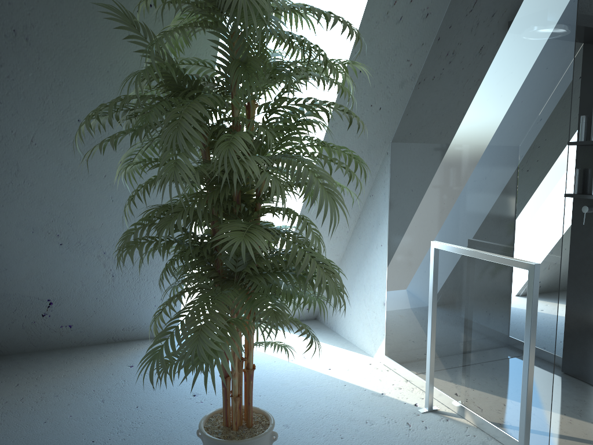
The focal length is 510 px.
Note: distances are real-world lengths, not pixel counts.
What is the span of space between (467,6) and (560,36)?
0.59m

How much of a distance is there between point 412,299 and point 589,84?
156 centimetres

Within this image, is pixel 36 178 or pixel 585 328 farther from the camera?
pixel 585 328

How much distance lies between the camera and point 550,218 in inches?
79.1

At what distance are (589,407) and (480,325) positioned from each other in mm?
852

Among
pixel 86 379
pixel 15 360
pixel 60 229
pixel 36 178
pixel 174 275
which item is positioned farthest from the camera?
pixel 15 360

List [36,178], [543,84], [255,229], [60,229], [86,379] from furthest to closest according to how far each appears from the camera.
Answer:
1. [86,379]
2. [60,229]
3. [36,178]
4. [543,84]
5. [255,229]

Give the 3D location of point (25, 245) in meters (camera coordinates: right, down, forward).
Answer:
(-1.45, 0.13, 2.75)

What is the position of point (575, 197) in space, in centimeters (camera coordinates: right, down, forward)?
(157, -14, 289)

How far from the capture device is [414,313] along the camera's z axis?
2874 mm

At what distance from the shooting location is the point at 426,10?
2513mm

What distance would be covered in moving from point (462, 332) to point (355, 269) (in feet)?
3.55

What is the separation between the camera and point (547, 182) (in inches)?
79.4

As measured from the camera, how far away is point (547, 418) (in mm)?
2056

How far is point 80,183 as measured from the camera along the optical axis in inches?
102

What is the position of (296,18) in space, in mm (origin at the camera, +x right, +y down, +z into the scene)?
(-1, -805, 2024)

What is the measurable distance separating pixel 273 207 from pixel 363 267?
1.76m

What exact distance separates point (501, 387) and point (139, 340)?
7.86 feet

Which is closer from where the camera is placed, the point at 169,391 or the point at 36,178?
the point at 36,178

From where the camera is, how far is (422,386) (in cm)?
282

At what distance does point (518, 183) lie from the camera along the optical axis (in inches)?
84.7

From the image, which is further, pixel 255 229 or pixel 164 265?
pixel 164 265

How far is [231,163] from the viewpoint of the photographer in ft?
4.61
